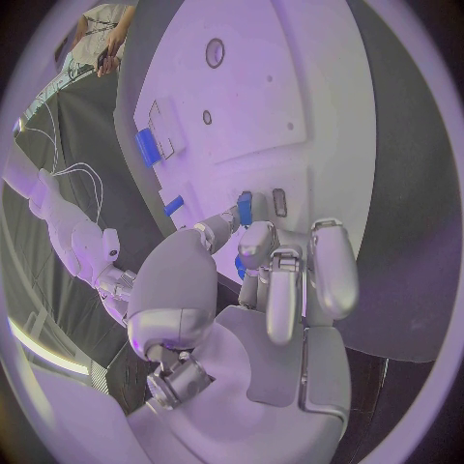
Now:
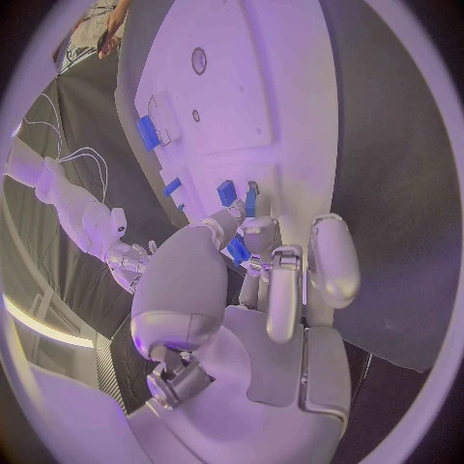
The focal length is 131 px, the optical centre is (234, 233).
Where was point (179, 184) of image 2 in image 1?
[181, 202]
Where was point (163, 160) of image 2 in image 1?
[163, 178]
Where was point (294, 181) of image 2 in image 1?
[328, 184]
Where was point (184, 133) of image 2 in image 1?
[189, 143]
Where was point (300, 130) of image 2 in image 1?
[336, 124]
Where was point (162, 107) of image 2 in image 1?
[166, 113]
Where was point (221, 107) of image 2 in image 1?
[242, 102]
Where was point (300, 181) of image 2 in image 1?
[335, 184]
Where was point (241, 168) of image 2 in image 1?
[263, 175]
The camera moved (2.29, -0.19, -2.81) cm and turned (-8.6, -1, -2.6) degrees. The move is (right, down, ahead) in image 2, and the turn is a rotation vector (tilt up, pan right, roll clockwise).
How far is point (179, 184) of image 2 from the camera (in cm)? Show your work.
Match in image 1: (181, 202)
Lens distortion: too large to triangulate
Estimated depth ≈ 24.6 cm
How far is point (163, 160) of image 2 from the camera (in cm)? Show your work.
Match in image 1: (163, 178)
Lens distortion: too large to triangulate
Estimated depth ≈ 28.0 cm
